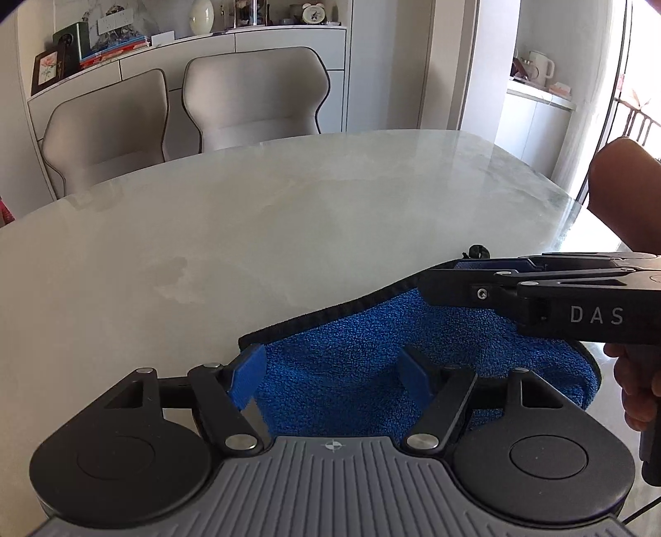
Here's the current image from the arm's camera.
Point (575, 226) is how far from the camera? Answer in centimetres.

31.8 cm

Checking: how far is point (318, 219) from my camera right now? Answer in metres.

0.287 m

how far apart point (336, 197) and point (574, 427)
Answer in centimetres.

29.9 cm

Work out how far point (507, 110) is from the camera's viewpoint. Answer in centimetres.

133.0 cm

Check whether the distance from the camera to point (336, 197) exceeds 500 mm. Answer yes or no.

no

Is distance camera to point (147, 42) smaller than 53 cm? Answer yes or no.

no

